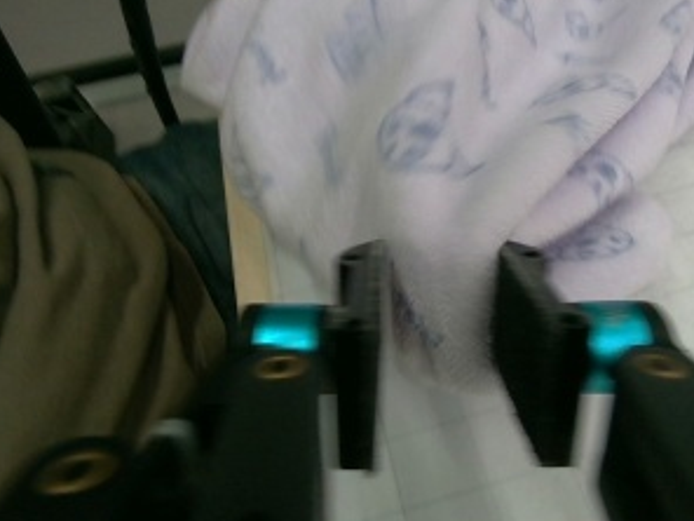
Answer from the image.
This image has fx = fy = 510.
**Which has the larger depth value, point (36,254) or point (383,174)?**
Point (36,254)

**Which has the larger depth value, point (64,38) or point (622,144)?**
Point (64,38)

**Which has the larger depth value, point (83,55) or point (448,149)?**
Point (83,55)

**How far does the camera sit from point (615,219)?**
15.1 centimeters

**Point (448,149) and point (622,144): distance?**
5.8 centimeters

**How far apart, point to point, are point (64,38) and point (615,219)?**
164.2 centimeters

